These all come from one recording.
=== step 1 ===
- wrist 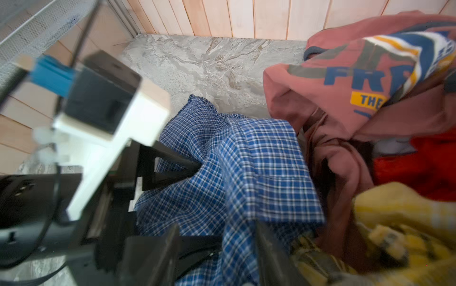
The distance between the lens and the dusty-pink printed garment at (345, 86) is 0.131 m.
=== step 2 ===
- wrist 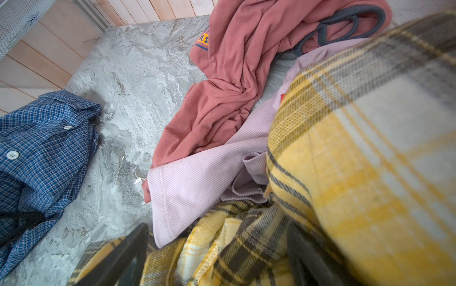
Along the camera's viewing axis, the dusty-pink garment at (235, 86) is 0.212 m out.
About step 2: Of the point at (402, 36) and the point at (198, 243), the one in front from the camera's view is the point at (402, 36).
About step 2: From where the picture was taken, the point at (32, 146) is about 0.262 m away.
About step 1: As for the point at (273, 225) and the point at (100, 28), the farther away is the point at (100, 28).
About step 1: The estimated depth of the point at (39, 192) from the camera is 0.105 m.
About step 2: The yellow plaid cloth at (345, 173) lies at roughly 0.058 m from the camera.
